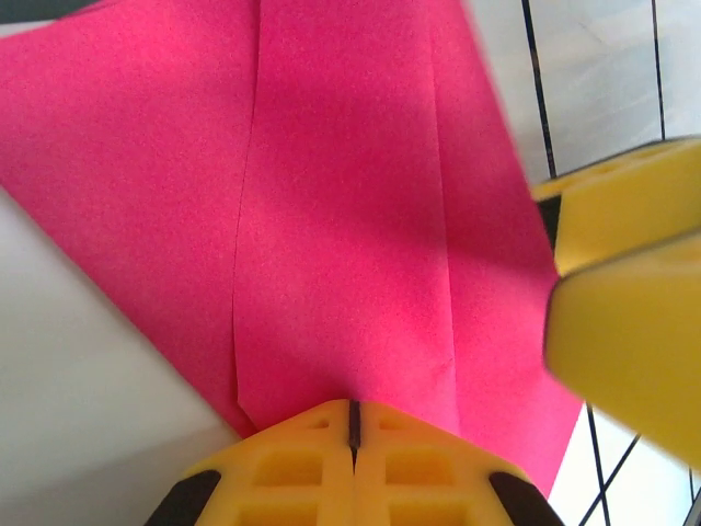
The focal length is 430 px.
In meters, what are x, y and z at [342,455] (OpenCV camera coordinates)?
(-0.001, 0.030, 0.069)

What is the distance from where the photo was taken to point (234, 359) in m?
0.079

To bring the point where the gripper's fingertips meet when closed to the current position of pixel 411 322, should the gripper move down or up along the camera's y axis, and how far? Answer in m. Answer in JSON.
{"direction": "up", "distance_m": 0.021}

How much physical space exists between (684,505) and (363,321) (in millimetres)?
282

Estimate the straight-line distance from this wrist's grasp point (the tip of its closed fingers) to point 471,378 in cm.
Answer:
3.8

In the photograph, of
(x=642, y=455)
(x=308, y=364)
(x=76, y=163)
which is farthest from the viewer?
(x=642, y=455)

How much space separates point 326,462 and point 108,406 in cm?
3.5

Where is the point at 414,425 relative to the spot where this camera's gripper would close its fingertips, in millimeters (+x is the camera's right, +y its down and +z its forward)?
(11, -5, -16)

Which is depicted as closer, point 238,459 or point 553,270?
point 238,459

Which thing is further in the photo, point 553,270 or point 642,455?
point 642,455

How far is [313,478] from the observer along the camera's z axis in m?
0.073

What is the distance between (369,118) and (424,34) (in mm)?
29

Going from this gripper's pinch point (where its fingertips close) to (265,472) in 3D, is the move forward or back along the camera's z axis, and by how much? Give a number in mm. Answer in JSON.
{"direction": "back", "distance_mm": 23}

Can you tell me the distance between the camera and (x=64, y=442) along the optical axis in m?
0.064

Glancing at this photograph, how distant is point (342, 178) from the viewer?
0.294 feet

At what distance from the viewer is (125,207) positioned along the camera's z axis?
0.067m

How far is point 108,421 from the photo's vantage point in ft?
0.222

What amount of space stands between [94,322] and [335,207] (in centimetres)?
4.8

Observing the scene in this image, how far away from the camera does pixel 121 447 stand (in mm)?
69

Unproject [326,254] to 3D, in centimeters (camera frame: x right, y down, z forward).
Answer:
(-0.4, -0.2, 8.8)

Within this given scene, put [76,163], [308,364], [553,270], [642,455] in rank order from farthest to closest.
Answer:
[642,455] > [553,270] > [308,364] > [76,163]

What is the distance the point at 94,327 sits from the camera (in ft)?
0.215

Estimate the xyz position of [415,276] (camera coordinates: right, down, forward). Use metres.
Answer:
(0.016, 0.003, 0.103)

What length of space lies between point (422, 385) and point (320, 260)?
42 millimetres

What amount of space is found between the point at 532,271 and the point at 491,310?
0.015 metres

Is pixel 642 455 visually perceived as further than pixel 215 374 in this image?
Yes

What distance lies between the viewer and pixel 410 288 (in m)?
0.102
